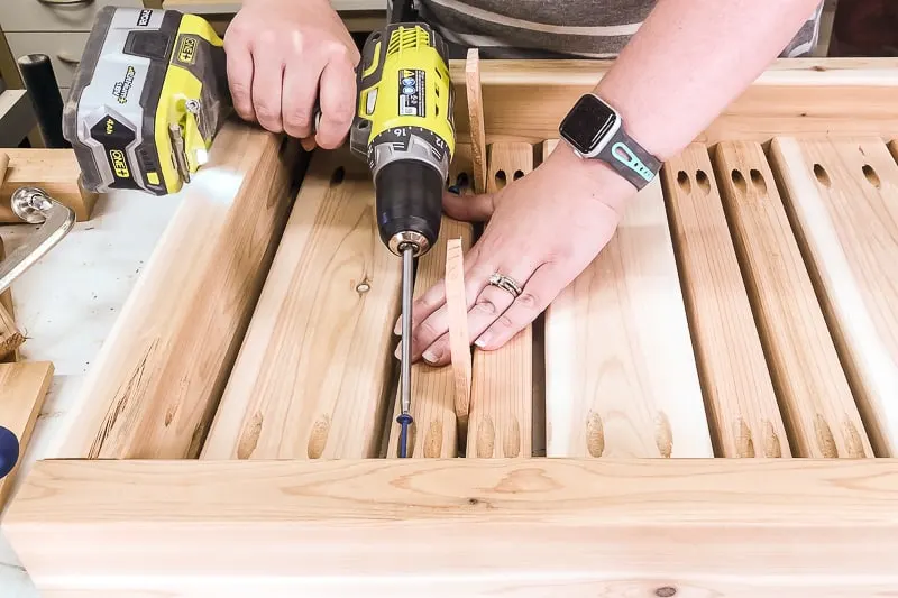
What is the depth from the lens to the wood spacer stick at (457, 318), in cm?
58.3
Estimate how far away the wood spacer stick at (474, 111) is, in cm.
79.4
